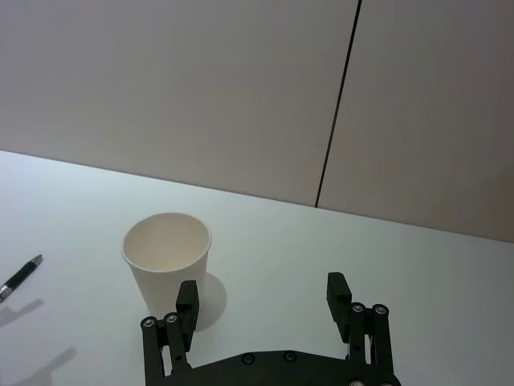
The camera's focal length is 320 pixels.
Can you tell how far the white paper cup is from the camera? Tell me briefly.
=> About 0.364 metres.
